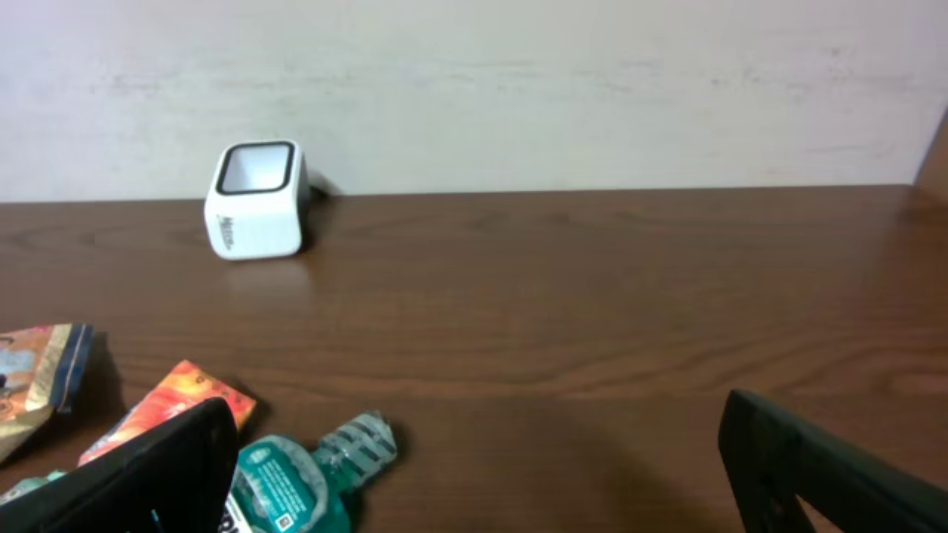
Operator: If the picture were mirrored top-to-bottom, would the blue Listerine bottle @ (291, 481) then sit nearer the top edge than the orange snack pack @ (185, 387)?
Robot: Yes
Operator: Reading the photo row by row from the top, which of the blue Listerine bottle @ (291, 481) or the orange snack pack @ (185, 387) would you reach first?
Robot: The orange snack pack
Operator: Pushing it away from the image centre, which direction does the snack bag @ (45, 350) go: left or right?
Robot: Left
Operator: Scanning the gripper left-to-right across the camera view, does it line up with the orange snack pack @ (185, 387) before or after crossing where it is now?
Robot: Before
